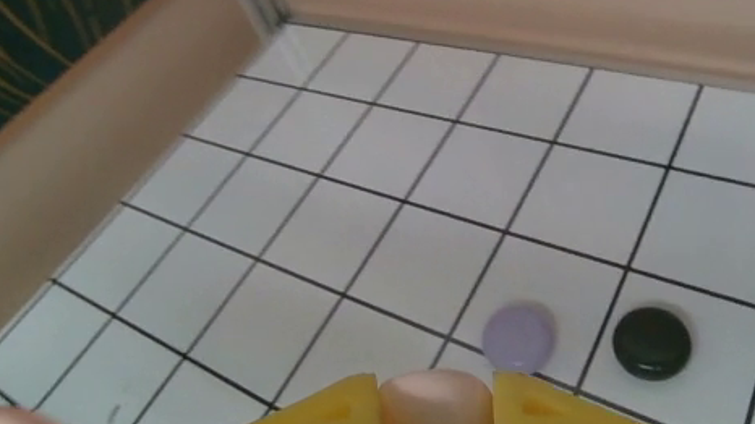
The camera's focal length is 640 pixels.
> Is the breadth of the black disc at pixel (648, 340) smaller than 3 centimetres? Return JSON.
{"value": false}
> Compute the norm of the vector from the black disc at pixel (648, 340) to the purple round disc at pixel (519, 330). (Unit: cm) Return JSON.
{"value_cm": 8.5}
